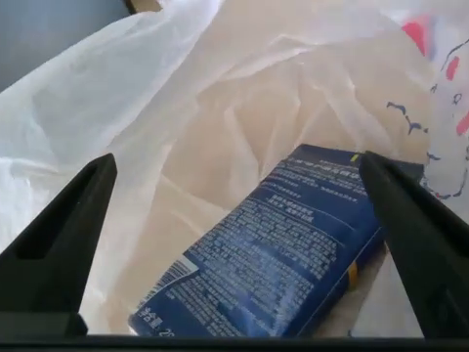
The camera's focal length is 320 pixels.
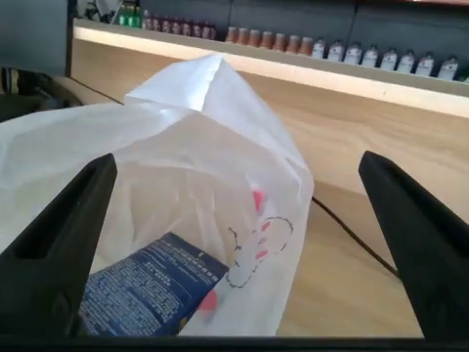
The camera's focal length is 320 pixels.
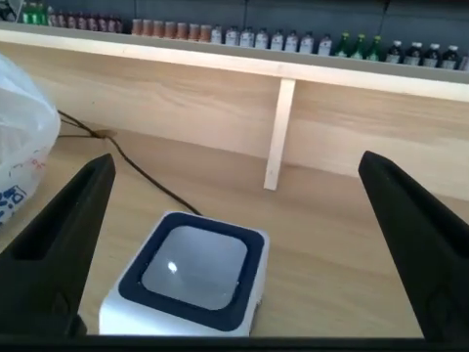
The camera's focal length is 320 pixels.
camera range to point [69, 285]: 8.1 cm
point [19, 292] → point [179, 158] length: 42.2 cm
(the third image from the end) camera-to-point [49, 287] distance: 6.7 cm
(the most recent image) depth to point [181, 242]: 24.1 cm
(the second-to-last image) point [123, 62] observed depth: 52.6 cm
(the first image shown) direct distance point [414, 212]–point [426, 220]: 0.4 cm
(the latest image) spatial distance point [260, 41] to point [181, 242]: 175.8 cm
